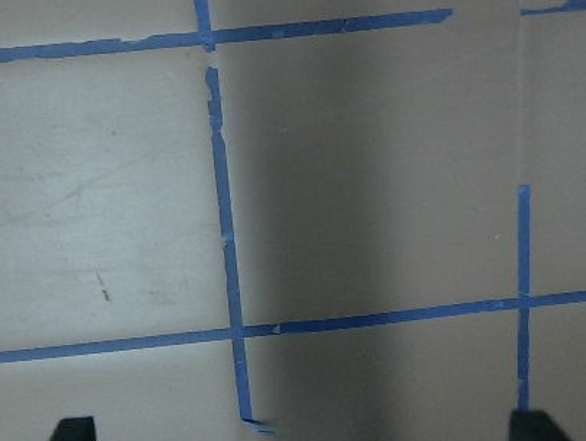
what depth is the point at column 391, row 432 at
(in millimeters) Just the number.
605
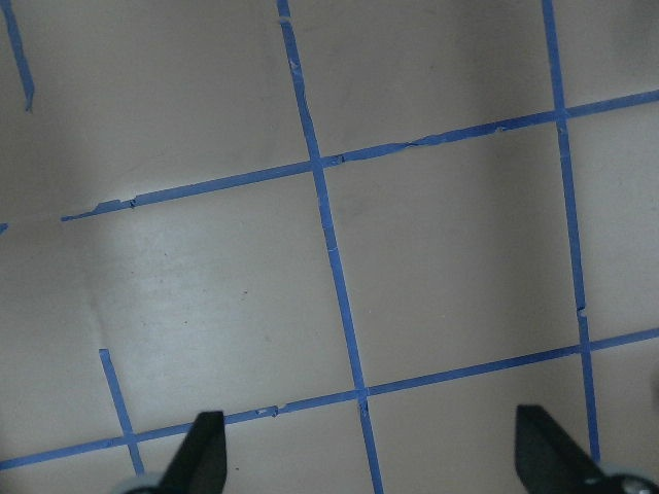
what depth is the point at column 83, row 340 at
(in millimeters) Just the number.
481
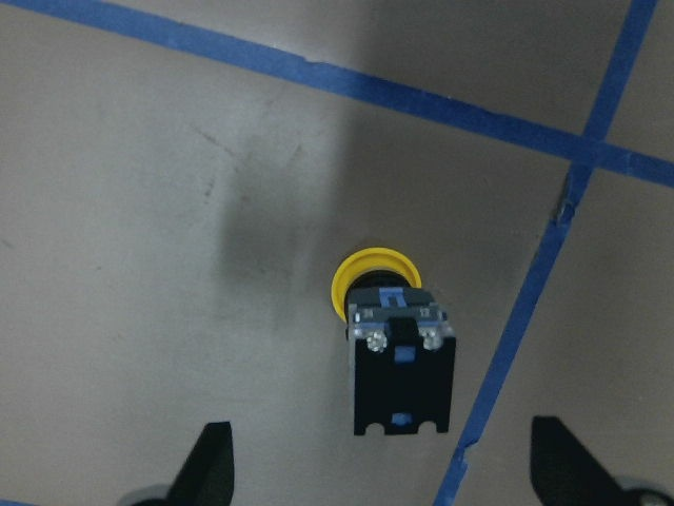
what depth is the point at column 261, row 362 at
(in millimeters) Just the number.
225
